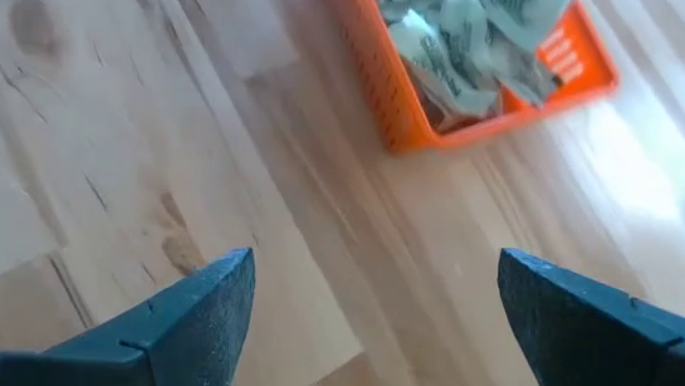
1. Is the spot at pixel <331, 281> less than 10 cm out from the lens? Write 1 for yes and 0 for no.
0
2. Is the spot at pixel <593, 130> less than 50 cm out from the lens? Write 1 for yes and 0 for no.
1
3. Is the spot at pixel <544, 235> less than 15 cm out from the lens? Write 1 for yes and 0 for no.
0
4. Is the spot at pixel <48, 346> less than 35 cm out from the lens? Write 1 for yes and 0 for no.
1
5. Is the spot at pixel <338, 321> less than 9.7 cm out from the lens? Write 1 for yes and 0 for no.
0
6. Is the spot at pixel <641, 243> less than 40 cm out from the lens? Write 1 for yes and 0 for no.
1
